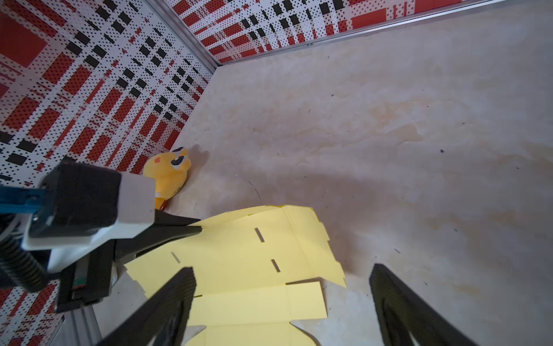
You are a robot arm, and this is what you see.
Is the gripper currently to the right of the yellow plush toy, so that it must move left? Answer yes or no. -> yes
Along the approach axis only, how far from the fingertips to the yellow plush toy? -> 317 mm
